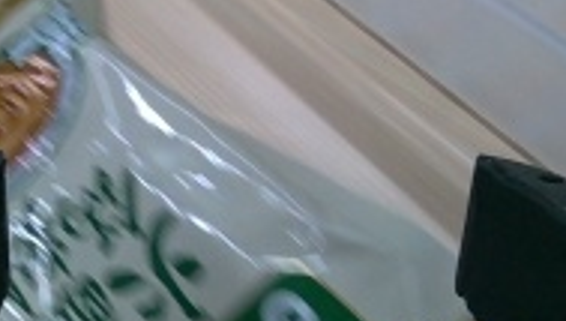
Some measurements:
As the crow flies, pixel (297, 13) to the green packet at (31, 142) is 9cm.
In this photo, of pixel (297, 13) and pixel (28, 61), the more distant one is pixel (297, 13).
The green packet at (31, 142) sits 17cm from the camera.
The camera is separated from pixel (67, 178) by 17cm.
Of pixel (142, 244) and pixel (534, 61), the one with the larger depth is pixel (534, 61).
